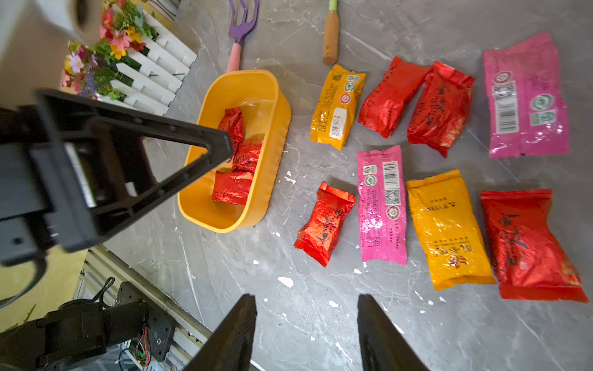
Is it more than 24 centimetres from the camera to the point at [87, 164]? No.
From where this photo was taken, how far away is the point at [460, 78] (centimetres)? 25.2 centimetres.
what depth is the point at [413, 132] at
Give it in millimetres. 249 millimetres.
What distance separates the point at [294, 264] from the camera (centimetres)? 31.9 centimetres.
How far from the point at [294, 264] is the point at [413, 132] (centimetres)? 23.6 centimetres.
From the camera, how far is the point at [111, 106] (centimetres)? 10.3 centimetres.
